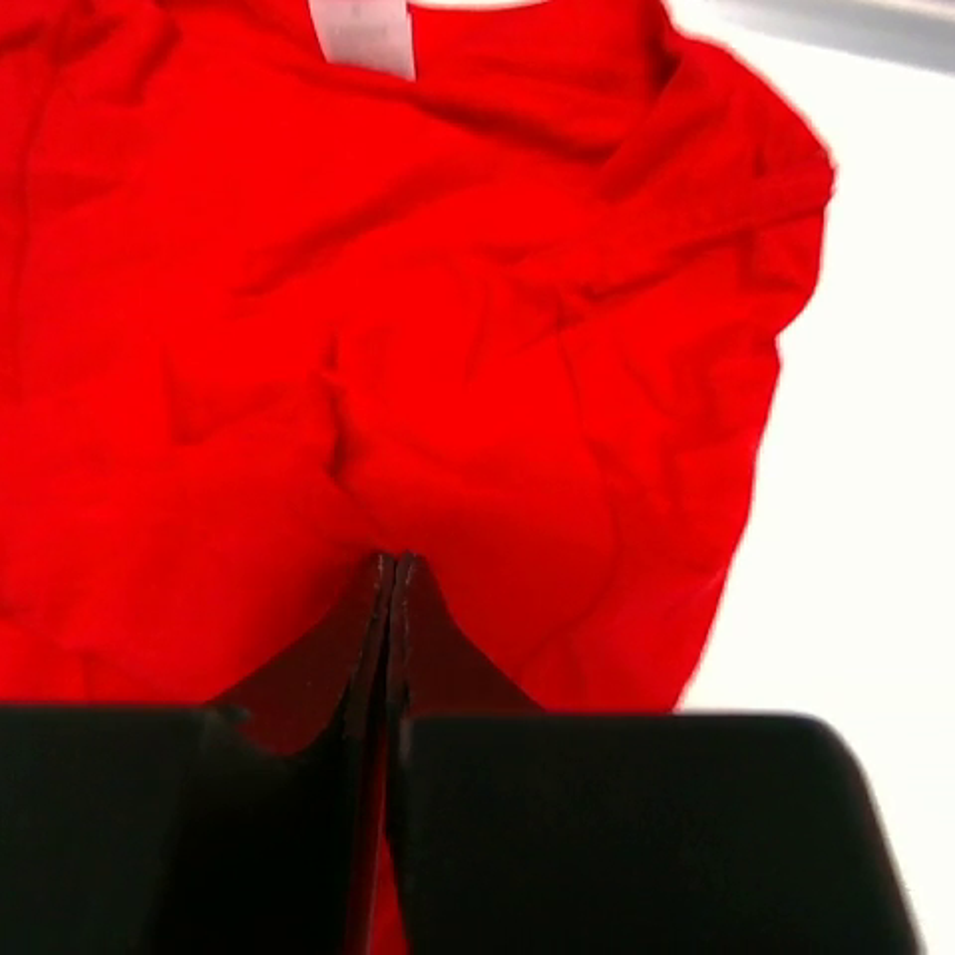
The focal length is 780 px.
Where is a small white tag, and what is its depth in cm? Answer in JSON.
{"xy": [375, 40], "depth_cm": 21.2}
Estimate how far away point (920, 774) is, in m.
0.21
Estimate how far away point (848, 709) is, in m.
0.21
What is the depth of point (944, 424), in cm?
21.5
